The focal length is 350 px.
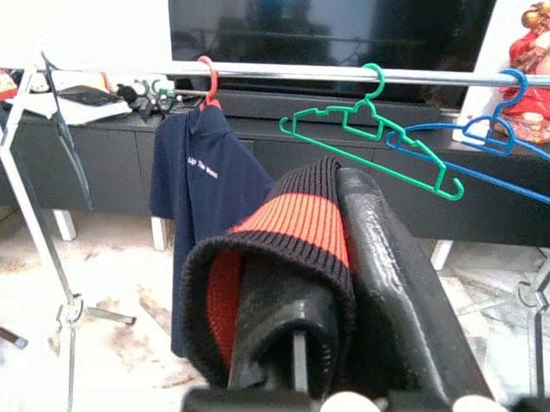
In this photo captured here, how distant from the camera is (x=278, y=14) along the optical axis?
3.712 ft

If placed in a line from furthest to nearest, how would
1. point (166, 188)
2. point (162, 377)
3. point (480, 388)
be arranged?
point (162, 377), point (166, 188), point (480, 388)

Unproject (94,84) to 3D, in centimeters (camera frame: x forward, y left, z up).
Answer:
(119.9, 62.8, 41.4)

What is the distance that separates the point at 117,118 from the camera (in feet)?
3.567

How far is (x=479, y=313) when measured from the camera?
1281 millimetres

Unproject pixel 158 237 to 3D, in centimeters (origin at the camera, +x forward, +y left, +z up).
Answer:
(142.7, 48.2, -13.9)

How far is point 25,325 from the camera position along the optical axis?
111.4 cm

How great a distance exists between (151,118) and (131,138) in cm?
9.9

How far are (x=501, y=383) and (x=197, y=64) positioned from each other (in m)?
1.203

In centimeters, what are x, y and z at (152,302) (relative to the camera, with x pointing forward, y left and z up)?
(123.4, 43.9, -35.2)

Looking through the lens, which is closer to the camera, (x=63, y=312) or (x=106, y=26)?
(x=63, y=312)

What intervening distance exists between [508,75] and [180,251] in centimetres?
66.2

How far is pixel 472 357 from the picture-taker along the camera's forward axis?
7.4cm

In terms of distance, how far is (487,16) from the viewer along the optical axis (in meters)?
1.129

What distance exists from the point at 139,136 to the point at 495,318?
1.388 metres

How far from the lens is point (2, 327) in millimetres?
1063

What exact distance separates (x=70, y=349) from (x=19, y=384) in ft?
0.906

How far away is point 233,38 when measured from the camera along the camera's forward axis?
1168mm

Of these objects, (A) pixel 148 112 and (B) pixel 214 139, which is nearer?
(B) pixel 214 139

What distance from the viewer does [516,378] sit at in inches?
41.58

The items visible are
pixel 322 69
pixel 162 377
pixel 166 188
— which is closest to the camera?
pixel 322 69

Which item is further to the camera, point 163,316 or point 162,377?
point 163,316

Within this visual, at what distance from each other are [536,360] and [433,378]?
1115 mm
